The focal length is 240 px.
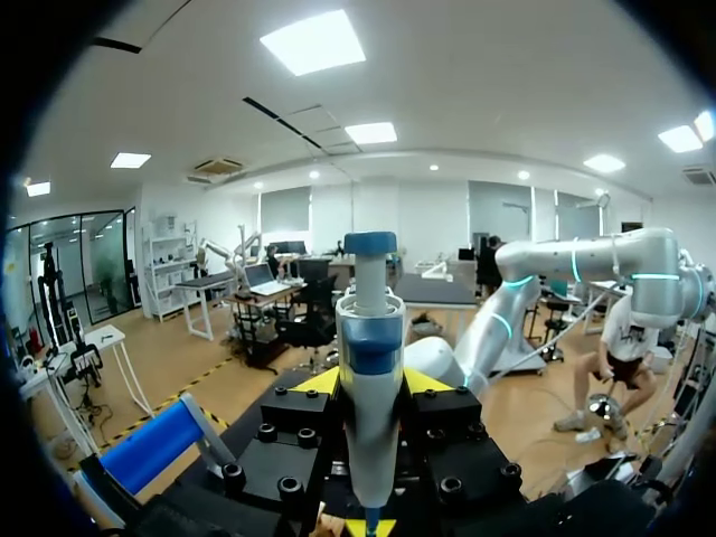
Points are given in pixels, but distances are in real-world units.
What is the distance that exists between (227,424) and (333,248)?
453.6 cm

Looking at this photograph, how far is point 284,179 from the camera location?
445.2cm

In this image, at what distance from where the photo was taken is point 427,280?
8.253 ft

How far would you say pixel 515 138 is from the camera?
2.275 metres

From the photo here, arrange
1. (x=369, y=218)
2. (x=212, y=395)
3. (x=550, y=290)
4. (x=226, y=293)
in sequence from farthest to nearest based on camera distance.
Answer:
(x=369, y=218) > (x=226, y=293) > (x=550, y=290) > (x=212, y=395)

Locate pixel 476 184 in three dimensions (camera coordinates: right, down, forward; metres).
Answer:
(2.386, -2.149, 4.640)

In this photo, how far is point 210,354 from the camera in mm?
2234

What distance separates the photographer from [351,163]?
150.46 inches

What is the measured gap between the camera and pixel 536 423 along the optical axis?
117.9cm

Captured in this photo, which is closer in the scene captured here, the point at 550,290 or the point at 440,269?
the point at 550,290

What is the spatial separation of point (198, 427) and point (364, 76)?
2.275m

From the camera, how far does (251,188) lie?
4.812m

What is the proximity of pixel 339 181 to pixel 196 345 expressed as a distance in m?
4.415

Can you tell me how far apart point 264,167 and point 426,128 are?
3012 millimetres

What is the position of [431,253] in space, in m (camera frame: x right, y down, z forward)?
(1.349, -0.579, 5.051)

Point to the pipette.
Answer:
[369,370]

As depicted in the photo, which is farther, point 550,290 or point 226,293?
point 226,293

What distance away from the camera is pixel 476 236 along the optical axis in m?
4.777
